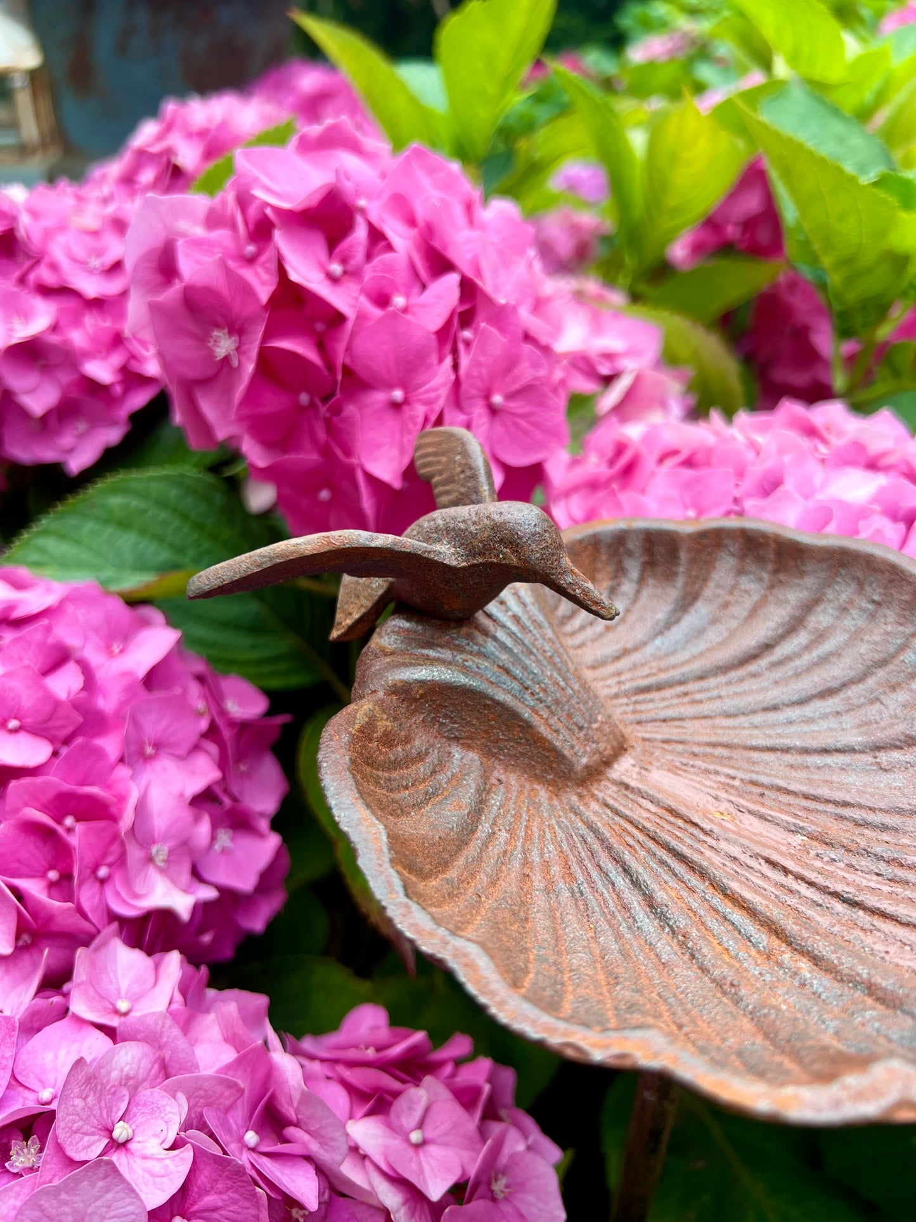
So is the purple flower cluster at (x=366, y=326) further from the camera than 0.2 m, would you say? Write 1 for yes and 0 for no.
Answer: 1
How far into the scene is pixel (x=516, y=402), counting from the camera?
Answer: 0.460 m or so.
What distance is there between pixel (x=166, y=841) and the purple flower cluster at (x=366, y=326)?
Answer: Best guess: 0.164 m.
Estimate how far pixel (x=516, y=402) lies from pixel (x=111, y=713) in the physical scene.
Answer: Roughly 0.161 m.
Estimate the distance from the camera to pixel (x=166, y=841).
Answer: The camera is 0.414 m from pixel (x=166, y=841).
Is it more than 0.18 m from the camera to pixel (x=111, y=713)? Write 1 for yes and 0 for no.
Answer: 1
